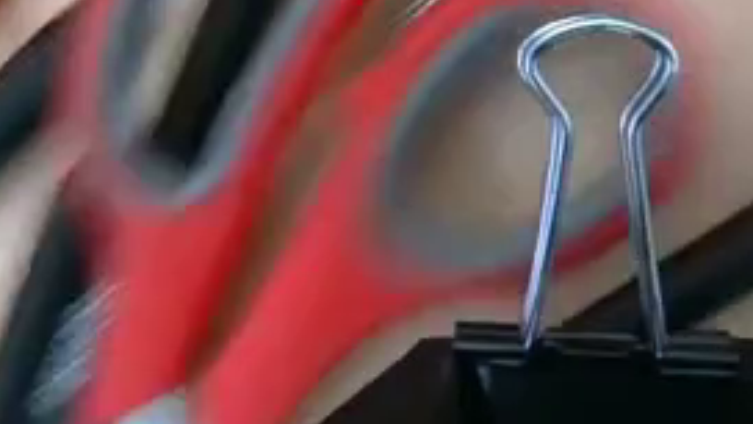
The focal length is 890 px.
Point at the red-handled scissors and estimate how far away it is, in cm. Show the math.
Location: (375, 261)
Edges: (77, 45), (466, 295)
Size in pixels = sqrt((466 - 77)^2 + (295 - 45)^2) = 462 px
True size: about 6.4 cm
Depth = focal length * true size / size in pixels = 890 * 6.4 / 462 = 12.3 cm
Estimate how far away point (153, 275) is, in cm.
12.0
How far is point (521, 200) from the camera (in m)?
0.125
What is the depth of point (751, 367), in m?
0.093
